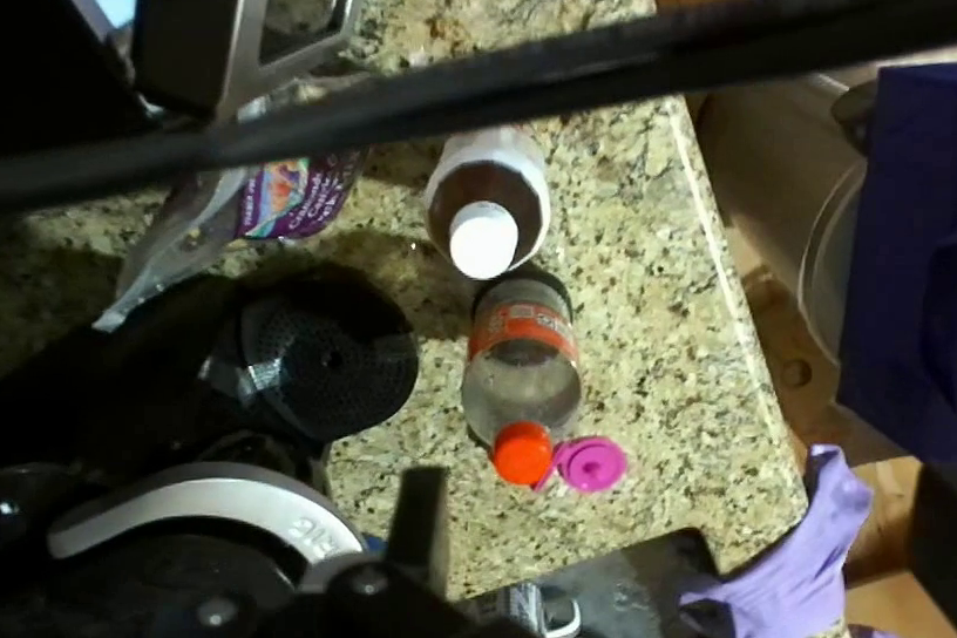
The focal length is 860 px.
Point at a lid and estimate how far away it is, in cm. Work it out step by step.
Location: (522, 442)
Opposite edges: (521, 421), (521, 484)
Size in the image = 484 − 421 = 63 px
Actual size ≈ 3.2 cm
Depth = focal length × actual size / size in the image = 860 × 3.2 / 63 = 43.7 cm
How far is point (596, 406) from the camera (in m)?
0.677
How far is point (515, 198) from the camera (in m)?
0.425
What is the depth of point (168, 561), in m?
0.362
